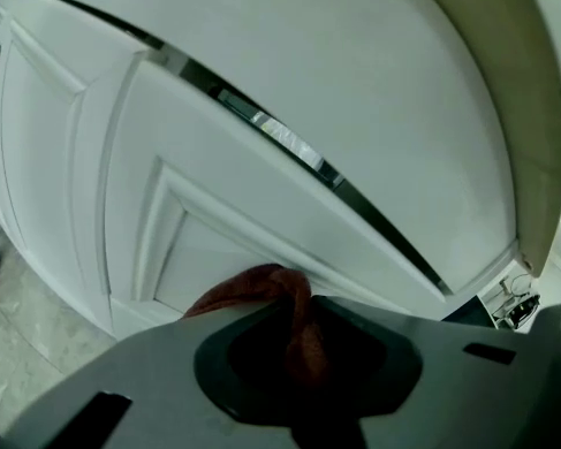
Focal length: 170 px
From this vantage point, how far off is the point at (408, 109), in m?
0.052 metres
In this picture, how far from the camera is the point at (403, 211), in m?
0.079 metres
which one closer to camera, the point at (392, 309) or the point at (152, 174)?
the point at (152, 174)
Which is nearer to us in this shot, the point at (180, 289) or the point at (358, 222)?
the point at (358, 222)
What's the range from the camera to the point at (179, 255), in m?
0.106 metres
